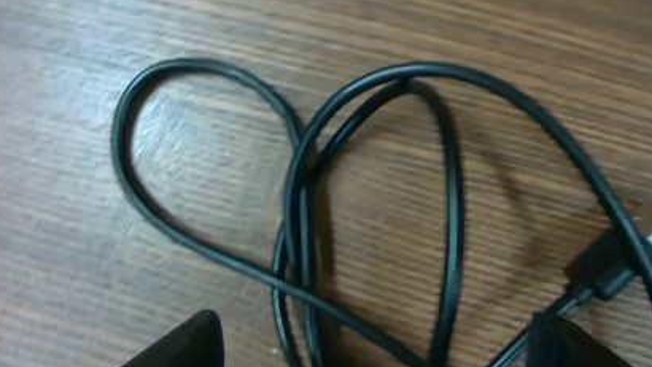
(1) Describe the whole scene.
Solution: A black cable is looped and crossed over itself on a brown wood-grain surface, with a black connector at the right. Two blurry dark gripper fingertips poke up from the bottom edge, one on the left and one on the right. Light reflects off the left side of the surface.
(2) Between the point at (595, 364) and the point at (450, 329), which is at greater depth?
Solution: The point at (450, 329).
(3) How far off is the point at (620, 254) from whoever took this picture?
Solution: 0.117 m.
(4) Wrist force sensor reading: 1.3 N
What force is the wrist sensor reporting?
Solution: 1.3 N
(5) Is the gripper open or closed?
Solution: The gripper is open.
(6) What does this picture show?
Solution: It shows a thin black cable lying in loose loops on a brown wood-grain surface.
